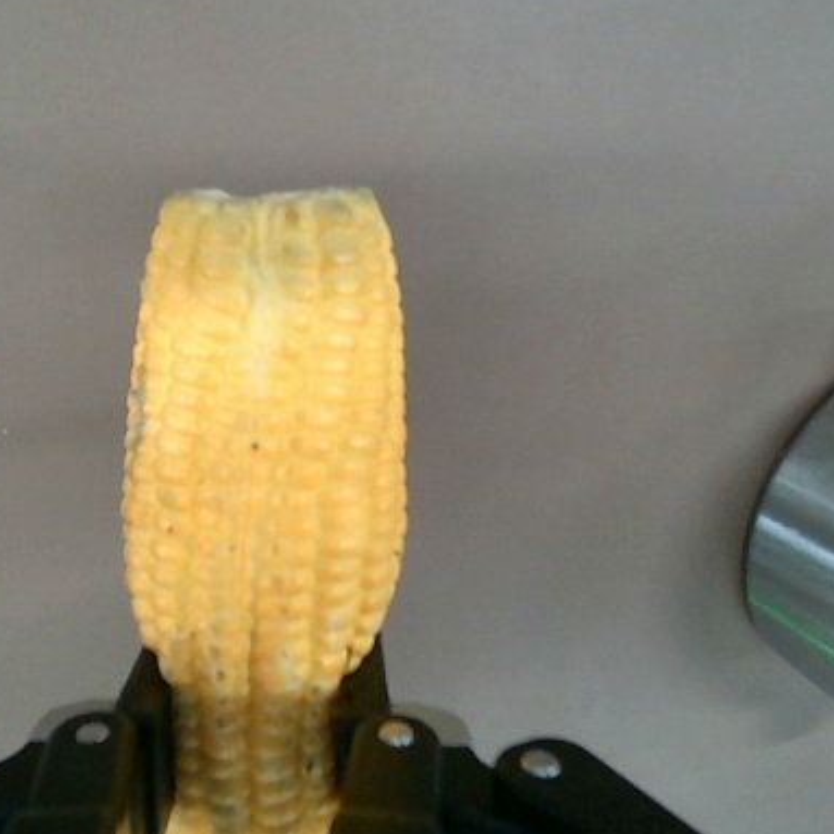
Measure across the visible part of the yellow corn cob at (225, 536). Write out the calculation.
True size ≈ 4.2 cm
Opposite edges: (127, 536), (401, 536)
Size in the image = 401 - 127 = 274 px
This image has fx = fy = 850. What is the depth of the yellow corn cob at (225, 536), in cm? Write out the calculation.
Distance from the camera = focal length * true size / size in the image = 850 * 4.2 / 274 = 13.0 cm
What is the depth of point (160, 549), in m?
0.126
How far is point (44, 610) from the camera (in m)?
0.368
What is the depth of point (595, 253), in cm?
40.4
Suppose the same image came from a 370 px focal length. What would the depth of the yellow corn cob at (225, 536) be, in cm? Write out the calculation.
Distance from the camera = focal length * true size / size in the image = 370 * 4.2 / 274 = 5.7 cm
